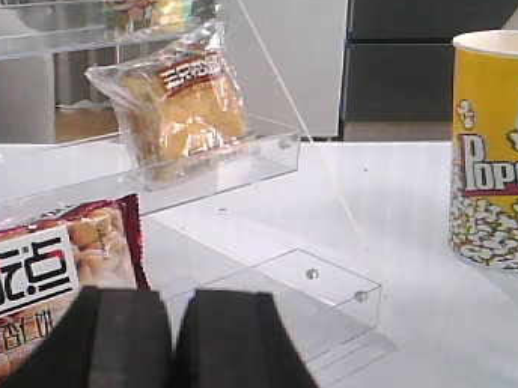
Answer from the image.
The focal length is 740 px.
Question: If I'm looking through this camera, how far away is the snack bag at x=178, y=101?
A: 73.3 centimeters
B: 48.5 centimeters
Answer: B

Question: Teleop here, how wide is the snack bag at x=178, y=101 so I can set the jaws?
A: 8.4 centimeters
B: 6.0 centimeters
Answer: A

